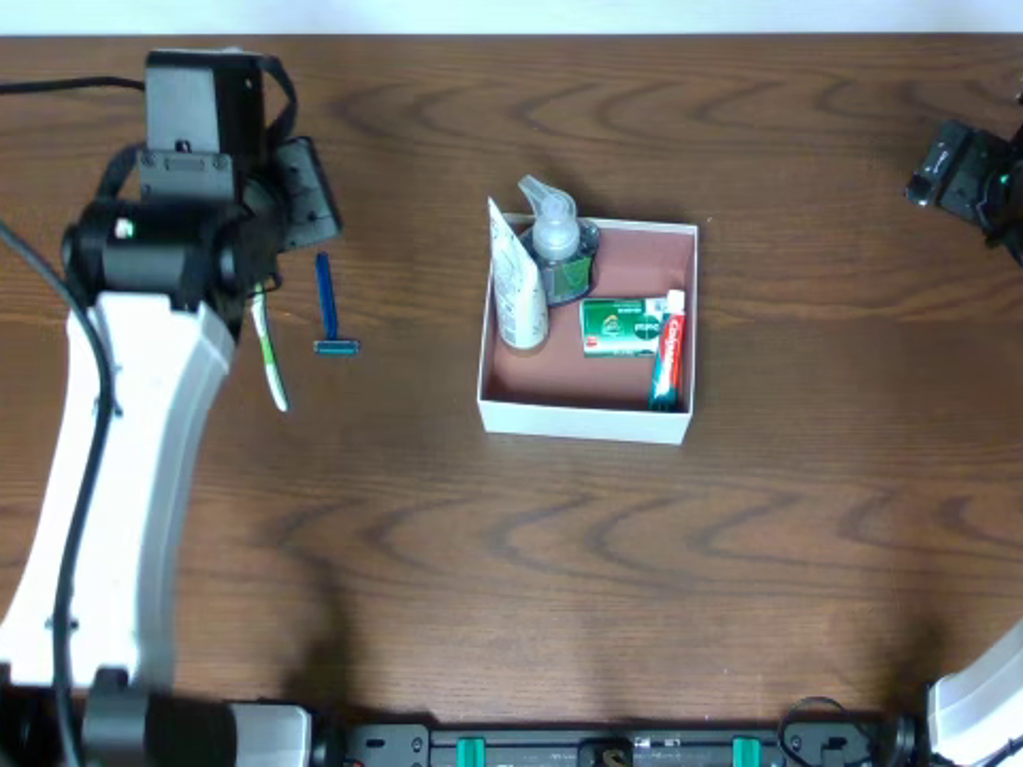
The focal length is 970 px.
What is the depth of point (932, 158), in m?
0.771
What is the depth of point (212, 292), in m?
0.467
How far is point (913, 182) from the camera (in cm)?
78.1
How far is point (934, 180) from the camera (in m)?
0.780
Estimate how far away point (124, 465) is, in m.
0.429
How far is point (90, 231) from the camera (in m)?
0.470
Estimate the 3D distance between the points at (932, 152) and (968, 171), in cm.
3.4
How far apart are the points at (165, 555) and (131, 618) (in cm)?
4.2
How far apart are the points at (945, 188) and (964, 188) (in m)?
0.015
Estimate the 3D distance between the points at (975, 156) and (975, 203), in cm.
3.6
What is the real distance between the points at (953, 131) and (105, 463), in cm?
65.8
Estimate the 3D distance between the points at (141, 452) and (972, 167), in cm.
63.1
